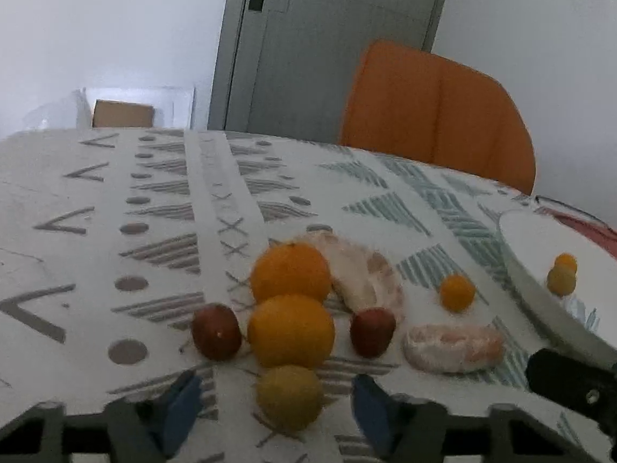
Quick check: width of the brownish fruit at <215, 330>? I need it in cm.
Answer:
2.1 centimetres
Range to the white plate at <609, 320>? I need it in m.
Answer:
0.280 metres
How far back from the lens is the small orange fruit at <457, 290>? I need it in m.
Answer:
0.244 metres
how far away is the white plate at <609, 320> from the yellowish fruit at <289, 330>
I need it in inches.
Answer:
12.8 inches
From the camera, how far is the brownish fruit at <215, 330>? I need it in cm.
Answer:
17.5 centimetres
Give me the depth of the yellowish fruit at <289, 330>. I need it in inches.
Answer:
6.8 inches
